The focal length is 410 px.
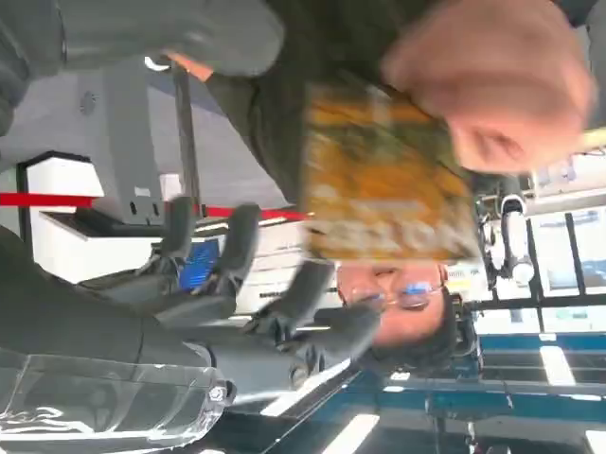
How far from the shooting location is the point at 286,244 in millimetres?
8036

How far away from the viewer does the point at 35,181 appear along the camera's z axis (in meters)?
3.355

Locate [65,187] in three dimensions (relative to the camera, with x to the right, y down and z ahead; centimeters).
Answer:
(-199.7, -33.2, 330.3)

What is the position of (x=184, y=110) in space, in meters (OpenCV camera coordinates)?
(-0.621, -0.611, 2.100)

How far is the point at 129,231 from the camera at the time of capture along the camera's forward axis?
1.346m

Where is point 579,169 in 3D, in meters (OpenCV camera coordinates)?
(1.521, -0.316, 2.355)

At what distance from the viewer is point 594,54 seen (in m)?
2.508

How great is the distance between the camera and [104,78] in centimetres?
142.4

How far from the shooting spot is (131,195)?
141.6cm

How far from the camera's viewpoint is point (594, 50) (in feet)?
8.241

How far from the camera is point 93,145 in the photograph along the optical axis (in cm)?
145.8

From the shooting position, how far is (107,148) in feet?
4.593
